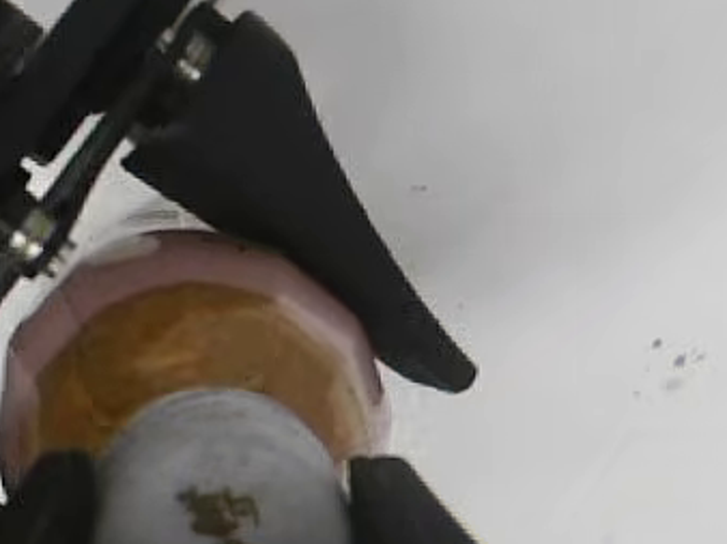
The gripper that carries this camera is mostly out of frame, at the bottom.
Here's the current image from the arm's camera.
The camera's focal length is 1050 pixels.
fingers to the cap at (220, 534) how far approx. 1.5 cm
